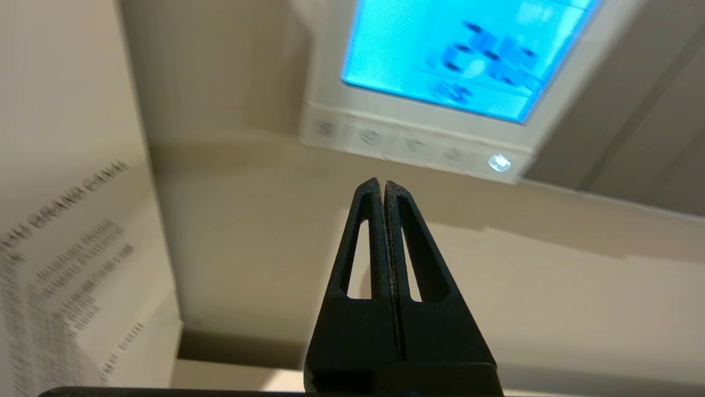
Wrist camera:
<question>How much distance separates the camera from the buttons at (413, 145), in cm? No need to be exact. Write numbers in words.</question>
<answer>thirteen centimetres</answer>
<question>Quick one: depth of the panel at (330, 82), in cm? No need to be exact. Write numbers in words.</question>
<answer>twelve centimetres</answer>
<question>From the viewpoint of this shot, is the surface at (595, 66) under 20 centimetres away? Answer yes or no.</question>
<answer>yes</answer>
